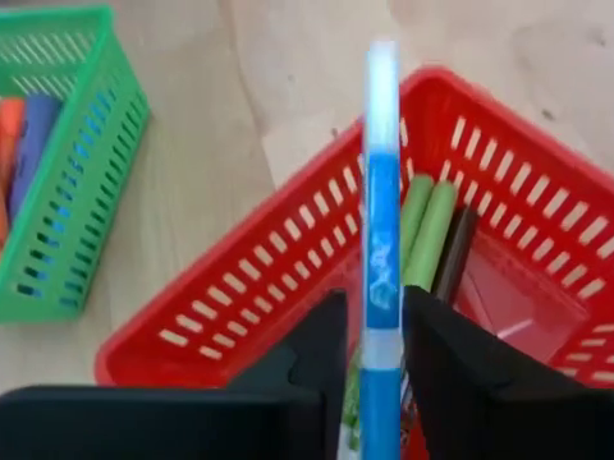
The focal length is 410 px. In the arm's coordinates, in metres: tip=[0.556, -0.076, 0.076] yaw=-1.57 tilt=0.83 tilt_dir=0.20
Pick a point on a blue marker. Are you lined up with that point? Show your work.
Blue marker: pixel (380, 268)
Going straight down, the gripper lands at: (371, 301)
Error right in the picture ≈ 0.005 m
Error up in the picture ≈ 0.004 m
Picture right, in the arm's axes = (cos(yaw), sin(yaw)) = (cos(-1.57), sin(-1.57)) = (0.001, -1.000)
Picture up, in the arm's axes = (-sin(yaw), cos(yaw)) = (1.000, 0.001)
Move = error right × picture right + error up × picture up = 0.005 × (0.001, -1.000) + 0.004 × (1.000, 0.001) = (0.004, -0.005) m
New position = tip + move = (0.556, -0.076) + (0.004, -0.005) = (0.560, -0.081) m
Length of the move = √(0.004² + (-0.005)²) = 0.006 m
Lined up (within 0.02 m)? 0.006 < 0.02, so yes
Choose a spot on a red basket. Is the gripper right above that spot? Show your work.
Red basket: pixel (559, 256)
Going straight down, the gripper lands at: (371, 301)
Error right in the picture ≈ 0.062 m
Error up in the picture ≈ 0.024 m
Picture right, in the arm's axes = (cos(yaw), sin(yaw)) = (cos(-1.57), sin(-1.57)) = (0.001, -1.000)
Picture up, in the arm's axes = (-sin(yaw), cos(yaw)) = (1.000, 0.001)
Move = error right × picture right + error up × picture up = 0.062 × (0.001, -1.000) + 0.024 × (1.000, 0.001) = (0.024, -0.062) m
New position = tip + move = (0.556, -0.076) + (0.024, -0.062) = (0.580, -0.138) m
Length of the move = √(0.024² + (-0.062)²) = 0.066 m
Lined up (within 0.02 m)? 0.066 ≥ 0.02, so no
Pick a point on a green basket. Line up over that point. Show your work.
Green basket: pixel (73, 192)
Going straight down, the gripper lands at: (371, 301)
Error right in the picture ≈ -0.126 m
Error up in the picture ≈ 0.059 m
Picture right, in the arm's axes = (cos(yaw), sin(yaw)) = (cos(-1.57), sin(-1.57)) = (0.001, -1.000)
Picture up, in the arm's axes = (-sin(yaw), cos(yaw)) = (1.000, 0.001)
Move = error right × picture right + error up × picture up = -0.126 × (0.001, -1.000) + 0.059 × (1.000, 0.001) = (0.059, 0.126) m
New position = tip + move = (0.556, -0.076) + (0.059, 0.126) = (0.615, 0.050) m
Length of the move = √(0.059² + 0.126²) = 0.139 m
Lined up to begin with (within 0.02 m)? 0.139 ≥ 0.02, so no
